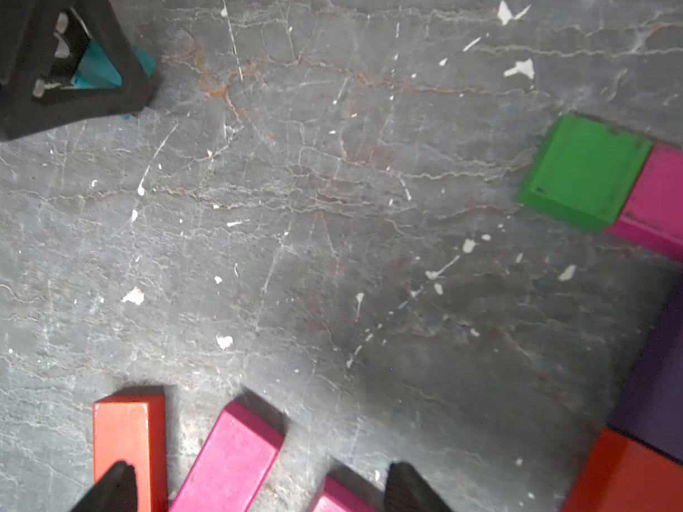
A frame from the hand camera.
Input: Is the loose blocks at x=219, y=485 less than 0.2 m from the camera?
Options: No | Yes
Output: Yes
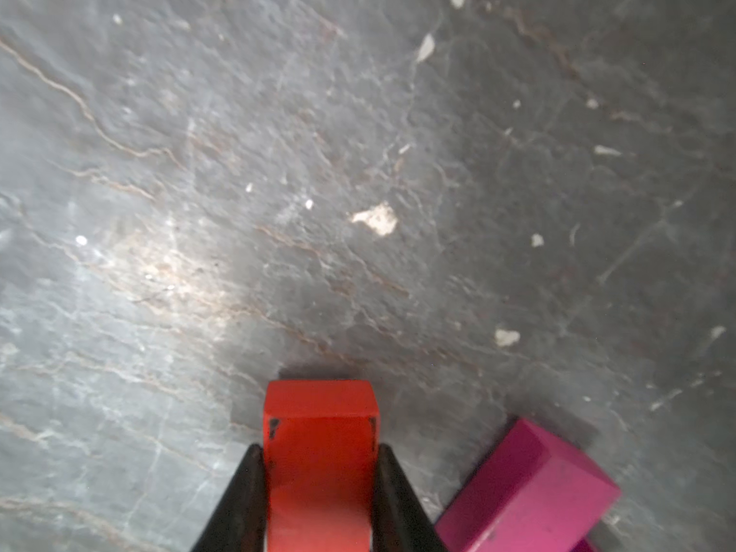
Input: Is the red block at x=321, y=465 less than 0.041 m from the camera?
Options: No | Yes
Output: No
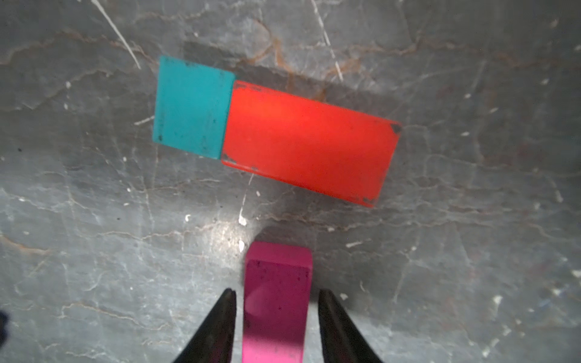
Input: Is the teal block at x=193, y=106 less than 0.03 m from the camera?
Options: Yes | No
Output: No
